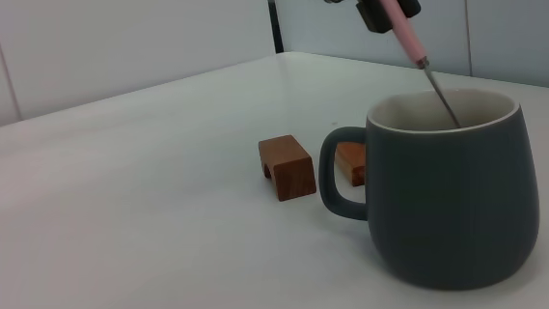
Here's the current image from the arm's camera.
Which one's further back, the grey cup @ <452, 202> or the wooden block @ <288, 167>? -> That would be the wooden block.
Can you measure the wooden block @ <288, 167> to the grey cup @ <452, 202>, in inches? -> Close to 6.6 in.
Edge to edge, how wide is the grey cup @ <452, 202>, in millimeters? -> Around 123 mm, I'd say.
